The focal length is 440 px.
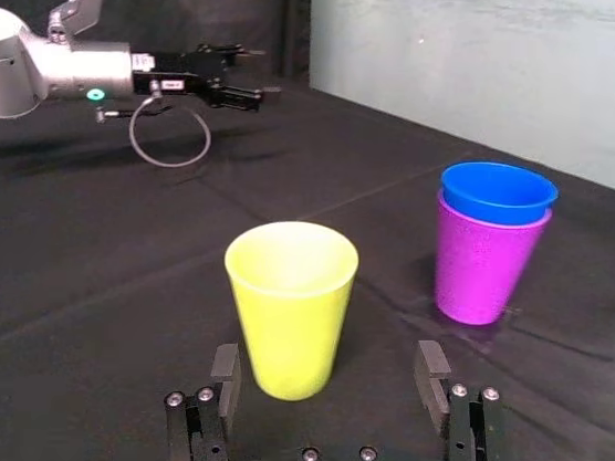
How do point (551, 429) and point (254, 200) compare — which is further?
point (254, 200)

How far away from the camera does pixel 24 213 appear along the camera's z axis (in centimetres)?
40.1

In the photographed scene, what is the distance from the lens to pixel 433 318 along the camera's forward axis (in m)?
0.29

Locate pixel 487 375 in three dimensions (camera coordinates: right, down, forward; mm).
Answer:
(104, 84, 254)

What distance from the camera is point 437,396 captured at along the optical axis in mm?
156

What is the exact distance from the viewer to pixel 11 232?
0.37 m

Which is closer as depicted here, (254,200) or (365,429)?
(365,429)

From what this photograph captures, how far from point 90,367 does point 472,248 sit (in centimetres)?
23.4

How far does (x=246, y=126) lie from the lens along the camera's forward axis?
2.054 ft

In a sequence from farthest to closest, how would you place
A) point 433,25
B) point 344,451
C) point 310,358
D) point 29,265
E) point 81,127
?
point 433,25 → point 81,127 → point 29,265 → point 310,358 → point 344,451

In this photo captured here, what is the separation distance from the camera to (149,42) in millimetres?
797

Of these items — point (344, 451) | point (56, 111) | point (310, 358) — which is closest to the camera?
point (344, 451)

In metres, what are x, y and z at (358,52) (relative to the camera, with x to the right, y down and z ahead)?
(0.127, -0.443, 1.074)

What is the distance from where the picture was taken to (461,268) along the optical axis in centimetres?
26.6

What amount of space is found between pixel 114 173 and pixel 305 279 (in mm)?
332

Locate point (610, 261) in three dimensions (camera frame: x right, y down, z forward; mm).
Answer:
(245, 25, 354)

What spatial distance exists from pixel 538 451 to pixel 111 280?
28.9cm

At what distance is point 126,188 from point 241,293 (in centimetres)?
30.9

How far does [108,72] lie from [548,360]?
17.05 inches

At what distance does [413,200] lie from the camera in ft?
1.44

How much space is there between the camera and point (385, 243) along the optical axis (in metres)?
0.37

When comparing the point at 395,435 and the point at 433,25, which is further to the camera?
the point at 433,25

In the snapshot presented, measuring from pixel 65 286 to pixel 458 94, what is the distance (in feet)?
2.66
